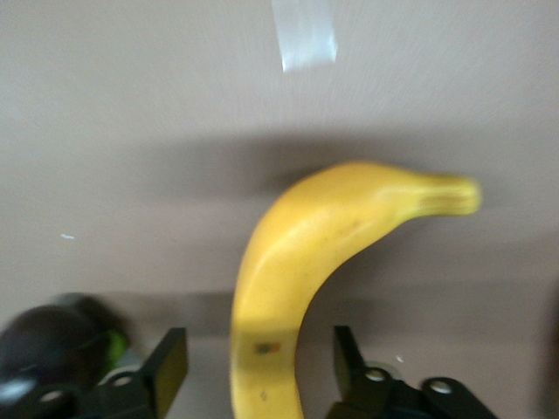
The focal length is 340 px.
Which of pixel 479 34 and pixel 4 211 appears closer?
pixel 479 34

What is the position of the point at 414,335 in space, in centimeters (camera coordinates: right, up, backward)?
(7.1, -6.6, -18.0)

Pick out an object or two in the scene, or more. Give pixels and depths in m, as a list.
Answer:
- banana (296, 262): 0.137 m

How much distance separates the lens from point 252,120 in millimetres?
157

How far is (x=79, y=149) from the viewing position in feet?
0.558

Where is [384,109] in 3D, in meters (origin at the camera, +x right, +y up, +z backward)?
(0.046, 0.046, -0.150)

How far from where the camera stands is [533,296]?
16.7 centimetres

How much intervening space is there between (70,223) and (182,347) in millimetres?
95

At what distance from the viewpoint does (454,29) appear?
5.43 inches

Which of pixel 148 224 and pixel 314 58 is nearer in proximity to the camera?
pixel 314 58

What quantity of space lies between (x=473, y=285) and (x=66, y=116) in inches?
8.64

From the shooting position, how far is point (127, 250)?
18.4cm

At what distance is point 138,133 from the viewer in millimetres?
165

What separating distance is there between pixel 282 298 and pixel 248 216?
0.049m

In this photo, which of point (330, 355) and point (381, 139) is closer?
point (381, 139)

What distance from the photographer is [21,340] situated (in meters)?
0.159

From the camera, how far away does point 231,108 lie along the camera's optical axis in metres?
0.157
